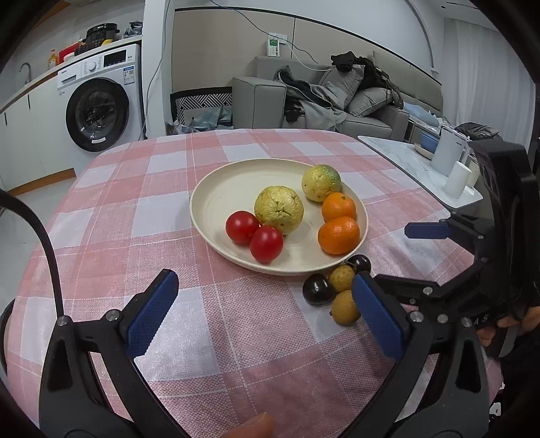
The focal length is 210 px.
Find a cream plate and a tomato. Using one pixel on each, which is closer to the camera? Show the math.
Cream plate: pixel (229, 189), depth ≈ 26.7 cm
Tomato: pixel (240, 225), depth ≈ 18.5 cm
Compare the depths: 18.5 < 26.7
Answer: tomato
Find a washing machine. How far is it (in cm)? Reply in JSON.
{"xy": [98, 116], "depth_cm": 101.0}
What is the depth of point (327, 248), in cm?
18.3
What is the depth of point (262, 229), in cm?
17.7
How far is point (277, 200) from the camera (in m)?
0.18
